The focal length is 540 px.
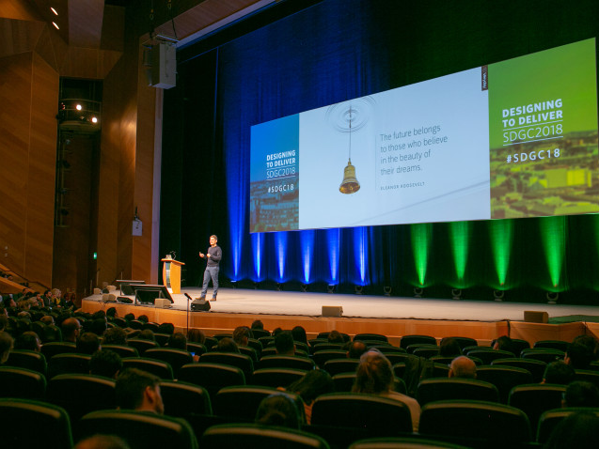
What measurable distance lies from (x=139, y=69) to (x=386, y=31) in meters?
7.64

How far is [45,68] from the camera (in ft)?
58.6

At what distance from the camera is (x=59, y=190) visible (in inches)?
750

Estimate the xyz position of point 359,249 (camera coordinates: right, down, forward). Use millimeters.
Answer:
(1508, 626, 13565)

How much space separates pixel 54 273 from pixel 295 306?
13407 millimetres

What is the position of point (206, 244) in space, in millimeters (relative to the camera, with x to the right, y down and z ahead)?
(-2971, 646, 17245)

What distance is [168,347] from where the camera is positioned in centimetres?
442

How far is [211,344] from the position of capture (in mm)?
5131

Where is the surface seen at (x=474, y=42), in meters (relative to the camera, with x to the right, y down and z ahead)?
(3.69, -3.83, 11.41)

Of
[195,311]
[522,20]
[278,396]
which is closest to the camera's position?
[278,396]

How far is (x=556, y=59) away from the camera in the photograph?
9.86 metres

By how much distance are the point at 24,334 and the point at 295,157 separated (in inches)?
421

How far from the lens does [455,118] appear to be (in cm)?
1099

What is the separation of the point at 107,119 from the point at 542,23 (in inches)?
556

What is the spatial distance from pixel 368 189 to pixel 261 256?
15.5 feet

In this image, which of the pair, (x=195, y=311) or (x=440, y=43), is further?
(x=440, y=43)

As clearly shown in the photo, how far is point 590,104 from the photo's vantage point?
9400 millimetres

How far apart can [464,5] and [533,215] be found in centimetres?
494

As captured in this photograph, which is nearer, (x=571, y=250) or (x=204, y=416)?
(x=204, y=416)

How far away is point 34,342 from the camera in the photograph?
4082mm

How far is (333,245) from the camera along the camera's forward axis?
14158 millimetres

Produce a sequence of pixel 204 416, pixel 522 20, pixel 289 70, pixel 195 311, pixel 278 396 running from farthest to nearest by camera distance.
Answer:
pixel 289 70 > pixel 522 20 > pixel 195 311 > pixel 204 416 > pixel 278 396

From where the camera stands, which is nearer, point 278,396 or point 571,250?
point 278,396
